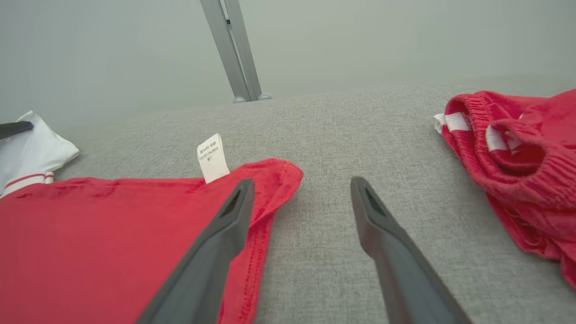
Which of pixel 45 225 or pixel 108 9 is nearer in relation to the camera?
pixel 45 225

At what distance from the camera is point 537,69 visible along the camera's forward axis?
520 millimetres

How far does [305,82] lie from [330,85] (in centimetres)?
6.1

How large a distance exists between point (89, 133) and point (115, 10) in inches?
14.24

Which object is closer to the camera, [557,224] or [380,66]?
[557,224]

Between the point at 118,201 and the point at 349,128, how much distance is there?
21.6 cm

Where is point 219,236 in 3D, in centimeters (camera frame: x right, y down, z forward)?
(-2.2, 2.4, 7.7)

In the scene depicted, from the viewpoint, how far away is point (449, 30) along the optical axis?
0.491 m

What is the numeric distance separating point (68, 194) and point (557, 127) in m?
0.384

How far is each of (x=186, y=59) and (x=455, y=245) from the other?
2.099ft

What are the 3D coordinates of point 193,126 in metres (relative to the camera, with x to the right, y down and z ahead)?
(-0.115, -0.044, 0.297)

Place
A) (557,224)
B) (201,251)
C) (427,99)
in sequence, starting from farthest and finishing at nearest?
(427,99) → (557,224) → (201,251)

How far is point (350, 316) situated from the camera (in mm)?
119

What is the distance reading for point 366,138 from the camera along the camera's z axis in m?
0.222

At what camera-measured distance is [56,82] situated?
0.657m

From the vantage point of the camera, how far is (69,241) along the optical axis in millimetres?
177

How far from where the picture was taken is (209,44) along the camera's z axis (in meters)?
0.558

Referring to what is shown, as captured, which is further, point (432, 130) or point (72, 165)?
point (72, 165)

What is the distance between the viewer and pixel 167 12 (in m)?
0.520

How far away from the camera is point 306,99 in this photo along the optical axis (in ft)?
1.048

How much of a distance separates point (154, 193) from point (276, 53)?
463 mm

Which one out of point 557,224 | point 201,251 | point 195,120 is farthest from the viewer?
point 195,120

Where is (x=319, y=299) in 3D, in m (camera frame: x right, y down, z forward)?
(0.017, 0.074, 0.127)
